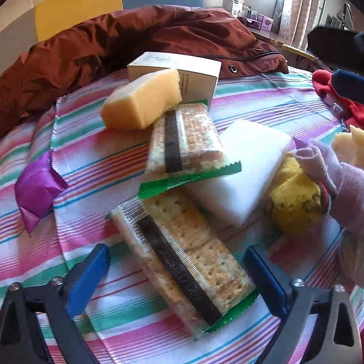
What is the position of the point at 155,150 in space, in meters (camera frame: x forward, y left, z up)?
(0.115, 0.018, 0.022)

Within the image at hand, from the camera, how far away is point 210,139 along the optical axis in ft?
0.369

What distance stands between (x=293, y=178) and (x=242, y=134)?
0.056m

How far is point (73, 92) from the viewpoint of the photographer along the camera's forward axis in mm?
203

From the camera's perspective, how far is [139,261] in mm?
92

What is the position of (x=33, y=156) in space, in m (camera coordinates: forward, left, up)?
(0.149, 0.179, 0.036)

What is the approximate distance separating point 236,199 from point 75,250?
0.385ft

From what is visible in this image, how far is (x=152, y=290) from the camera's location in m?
0.094

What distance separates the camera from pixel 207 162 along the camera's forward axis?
102 mm

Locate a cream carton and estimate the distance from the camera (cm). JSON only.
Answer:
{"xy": [180, 71], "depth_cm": 14.8}

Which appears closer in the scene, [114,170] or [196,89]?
[114,170]

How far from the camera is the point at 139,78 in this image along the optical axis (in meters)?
0.137

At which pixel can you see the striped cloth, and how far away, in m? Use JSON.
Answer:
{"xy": [251, 94], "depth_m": 0.218}

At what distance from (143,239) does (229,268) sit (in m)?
0.054

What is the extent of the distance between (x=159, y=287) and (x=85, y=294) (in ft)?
0.139

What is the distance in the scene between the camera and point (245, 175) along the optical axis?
0.357 ft

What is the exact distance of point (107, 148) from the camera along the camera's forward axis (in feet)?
0.493

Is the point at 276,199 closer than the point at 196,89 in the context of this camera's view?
Yes
